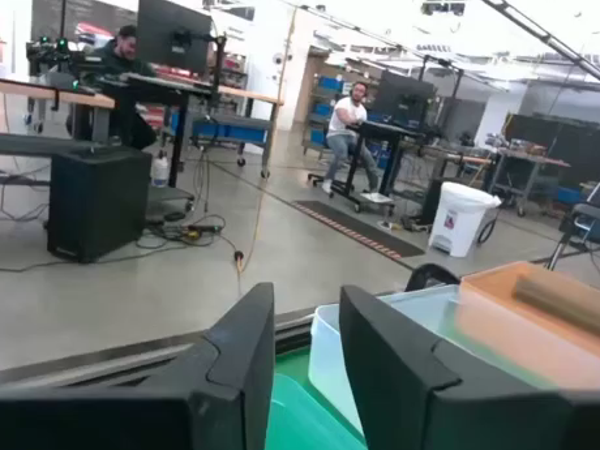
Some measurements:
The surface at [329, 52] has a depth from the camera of 581.0 cm.
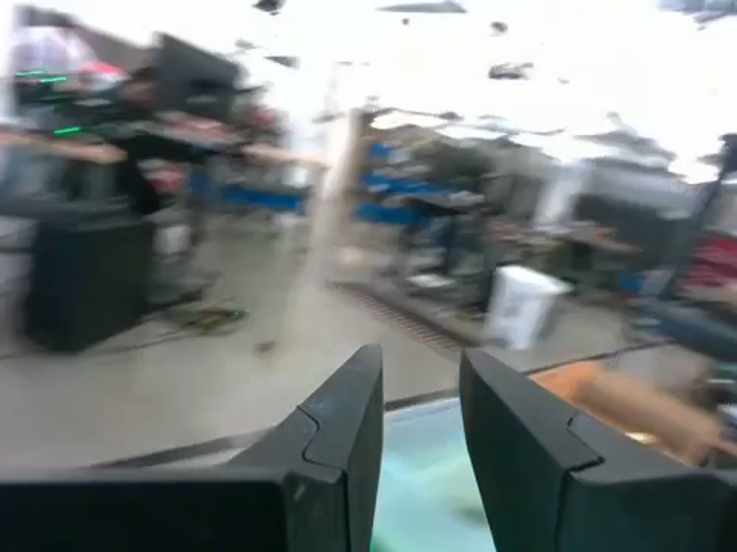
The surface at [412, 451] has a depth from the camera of 45.8 cm.
